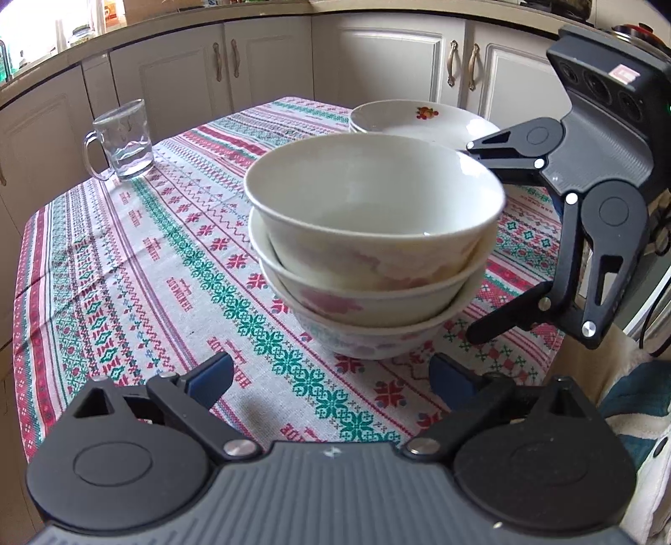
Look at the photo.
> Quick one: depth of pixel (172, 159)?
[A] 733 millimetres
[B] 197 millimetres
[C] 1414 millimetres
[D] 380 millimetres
[D] 380 millimetres
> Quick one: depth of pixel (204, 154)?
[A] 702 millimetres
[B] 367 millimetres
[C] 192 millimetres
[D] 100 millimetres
[B] 367 millimetres
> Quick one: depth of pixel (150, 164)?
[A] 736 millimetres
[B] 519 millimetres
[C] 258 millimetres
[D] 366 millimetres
[D] 366 millimetres
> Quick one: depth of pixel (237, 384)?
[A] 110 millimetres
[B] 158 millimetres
[B] 158 millimetres
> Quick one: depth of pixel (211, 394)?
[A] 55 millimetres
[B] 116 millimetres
[B] 116 millimetres
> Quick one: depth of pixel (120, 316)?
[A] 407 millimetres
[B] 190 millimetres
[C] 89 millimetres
[B] 190 millimetres
